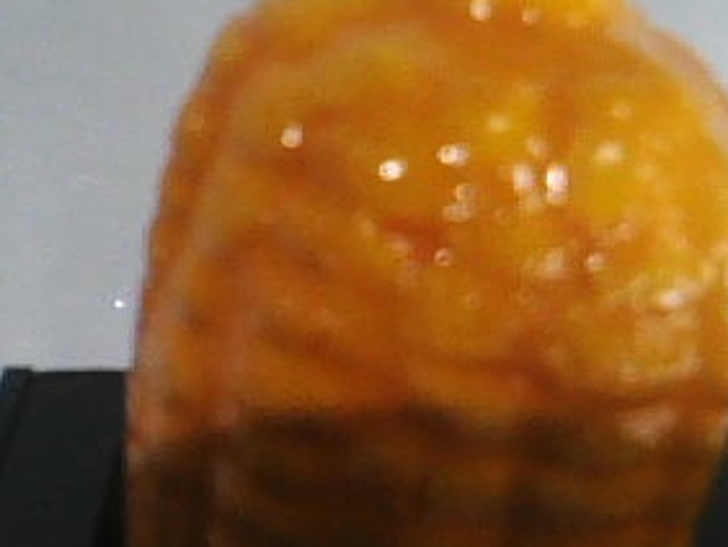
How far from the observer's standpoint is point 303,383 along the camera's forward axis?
83mm

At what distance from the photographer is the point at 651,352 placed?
0.085m

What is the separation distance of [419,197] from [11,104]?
10.7 centimetres

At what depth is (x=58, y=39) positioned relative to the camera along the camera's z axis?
17.1 centimetres

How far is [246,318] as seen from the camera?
8.4 centimetres

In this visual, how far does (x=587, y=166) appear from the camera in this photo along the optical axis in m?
0.083

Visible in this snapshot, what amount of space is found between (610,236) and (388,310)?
1.5 cm

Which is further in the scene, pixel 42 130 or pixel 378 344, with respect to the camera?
pixel 42 130

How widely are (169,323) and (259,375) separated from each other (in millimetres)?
10

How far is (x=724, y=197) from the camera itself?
15.4 cm

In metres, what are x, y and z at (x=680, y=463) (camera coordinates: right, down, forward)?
(0.022, 0.013, 0.090)

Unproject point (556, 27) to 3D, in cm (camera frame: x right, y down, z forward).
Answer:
(1.4, -1.7, 8.8)

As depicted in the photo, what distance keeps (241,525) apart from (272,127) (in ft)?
0.087

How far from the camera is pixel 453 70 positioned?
0.083 m

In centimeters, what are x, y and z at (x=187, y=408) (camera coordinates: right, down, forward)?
(-1.2, 0.9, 8.9)

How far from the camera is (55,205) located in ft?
0.582

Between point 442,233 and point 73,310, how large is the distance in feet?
0.366

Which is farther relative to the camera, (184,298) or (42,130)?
(42,130)

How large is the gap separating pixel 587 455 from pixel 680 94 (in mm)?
80

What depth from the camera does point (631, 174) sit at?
0.276ft

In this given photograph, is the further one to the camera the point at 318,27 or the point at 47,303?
the point at 47,303
